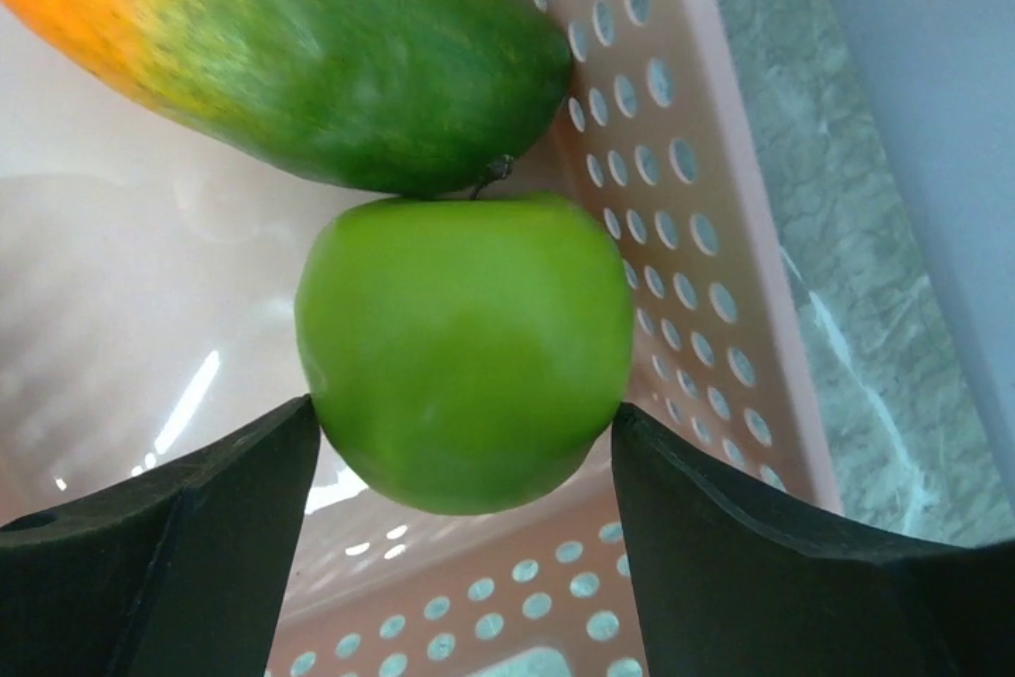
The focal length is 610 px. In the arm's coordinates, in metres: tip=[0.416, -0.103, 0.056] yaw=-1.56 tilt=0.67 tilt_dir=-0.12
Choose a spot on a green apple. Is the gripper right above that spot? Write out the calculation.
Green apple: pixel (468, 367)
Where the gripper would land: (461, 412)
Gap right in the picture ≈ 0.000 m
Gap up in the picture ≈ 0.020 m
Picture right, in the arm's axes = (cos(yaw), sin(yaw)) = (cos(-1.56), sin(-1.56)) = (0.011, -1.000)
Picture up, in the arm's axes = (-sin(yaw), cos(yaw)) = (1.000, 0.011)
Move = gap right × picture right + gap up × picture up = 0.000 × (0.011, -1.000) + 0.020 × (1.000, 0.011) = (0.020, 0.000) m
Target = tip + move = (0.416, -0.103) + (0.020, 0.000) = (0.436, -0.103) m
Distance to move = √(0.020² + 0.000²) = 0.02000 m
Lined up (within 0.02 m)? 0.02000 ≥ 0.02, so no
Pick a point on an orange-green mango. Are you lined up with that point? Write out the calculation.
Orange-green mango: pixel (355, 69)
Where the gripper would land: (461, 412)
Gap right in the picture ≈ -0.020 m
Gap up in the picture ≈ 0.074 m
Picture right, in the arm's axes = (cos(yaw), sin(yaw)) = (cos(-1.56), sin(-1.56)) = (0.011, -1.000)
Picture up, in the arm's axes = (-sin(yaw), cos(yaw)) = (1.000, 0.011)
Move = gap right × picture right + gap up × picture up = -0.020 × (0.011, -1.000) + 0.074 × (1.000, 0.011) = (0.074, 0.021) m
Target = tip + move = (0.416, -0.103) + (0.074, 0.021) = (0.490, -0.082) m
Distance to move = √(0.074² + 0.021²) = 0.077 m
Lined up (within 0.02 m)? 0.077 ≥ 0.02, so no
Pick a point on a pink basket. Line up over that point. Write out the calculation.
Pink basket: pixel (666, 169)
Where the gripper would land: (461, 412)
Gap right in the picture ≈ 0.042 m
Gap up in the picture ≈ 0.057 m
Picture right, in the arm's axes = (cos(yaw), sin(yaw)) = (cos(-1.56), sin(-1.56)) = (0.011, -1.000)
Picture up, in the arm's axes = (-sin(yaw), cos(yaw)) = (1.000, 0.011)
Move = gap right × picture right + gap up × picture up = 0.042 × (0.011, -1.000) + 0.057 × (1.000, 0.011) = (0.057, -0.041) m
Target = tip + move = (0.416, -0.103) + (0.057, -0.041) = (0.473, -0.144) m
Distance to move = √(0.057² + (-0.041)²) = 0.070 m
Lined up before the move (within 0.02 m)? 0.070 ≥ 0.02, so no
